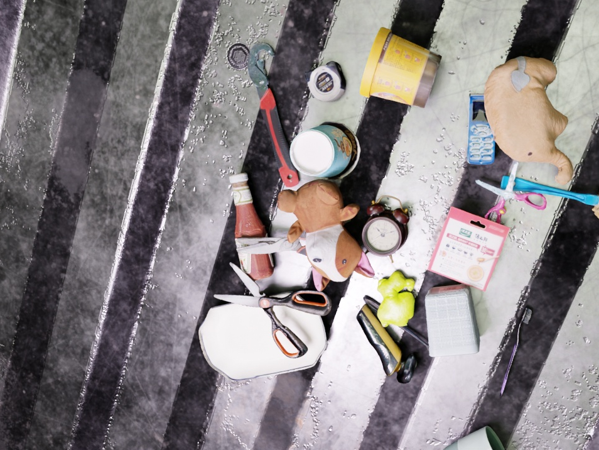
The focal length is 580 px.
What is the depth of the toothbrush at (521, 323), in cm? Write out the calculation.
Opposite edges: (530, 307), (499, 395)
Physical size across the view: about 17.5 cm
Apparent size = sqrt((530 - 499)^2 + (395 - 307)^2) = 93 px
Distance from the camera = focal length * physical size / apparent size = 580 * 17.5 / 93 = 109.1 cm
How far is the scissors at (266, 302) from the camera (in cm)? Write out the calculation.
Opposite edges: (229, 263), (329, 311)
Physical size across the view: about 21.2 cm
Apparent size = sqrt((329 - 229)^2 + (311 - 263)^2) = 111 px
Distance from the camera = focal length * physical size / apparent size = 580 * 21.2 / 111 = 110.8 cm
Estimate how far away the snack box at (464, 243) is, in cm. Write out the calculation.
Opposite edges: (480, 216), (455, 281)
Physical size across the view: about 12.6 cm
Apparent size = sqrt((480 - 455)^2 + (281 - 216)^2) = 70 px
Distance from the camera = focal length * physical size / apparent size = 580 * 12.6 / 70 = 104.4 cm
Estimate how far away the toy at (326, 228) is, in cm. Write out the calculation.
Opposite edges: (312, 180), (339, 281)
Physical size across the view: about 18.7 cm
Apparent size = sqrt((339 - 312)^2 + (281 - 180)^2) = 105 px
Distance from the camera = focal length * physical size / apparent size = 580 * 18.7 / 105 = 103.3 cm
